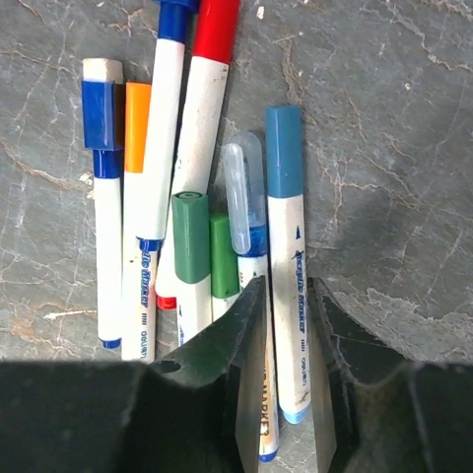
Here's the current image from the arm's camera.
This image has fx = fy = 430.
Before the grasp: does the white pen at (283,120) fit within a 1 inch grip aperture? (yes/no)
=> Yes
Give the true size of the white pen at (283,120) along its longest axis.
=> About 4.8 inches
I'm about to grab the translucent cap. How wide is it?
=> About 0.5 inches
Camera distance of the translucent cap?
=> About 5.7 inches
